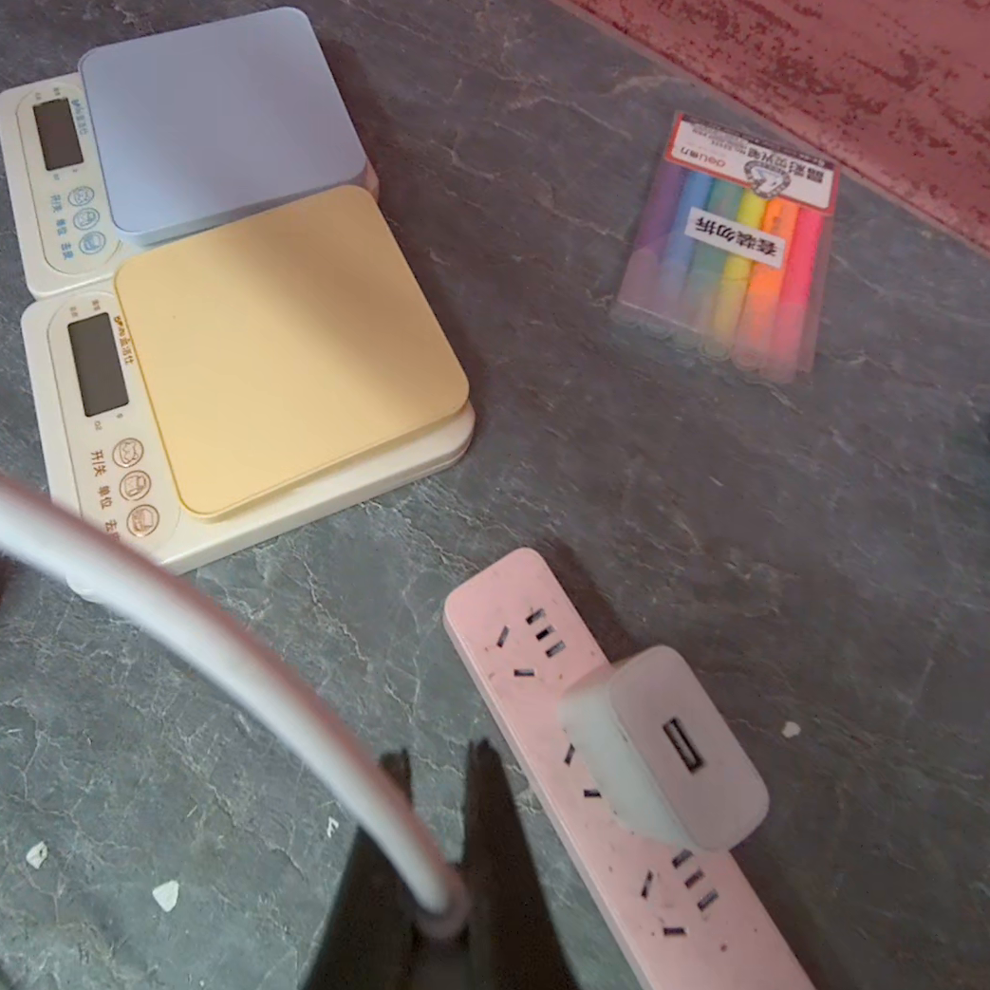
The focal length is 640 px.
Input: If this image is rotated 90 degrees clockwise, would the plug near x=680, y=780 end up above or below the gripper?
Output: below
Input: With sorted(objs, key=lambda o: -o.x), would the plug appear after or before a detection at the image's centre column?
Output: before
Input: To hide the pink power strip, which half of the photo should you cover, the right or left?
Output: right
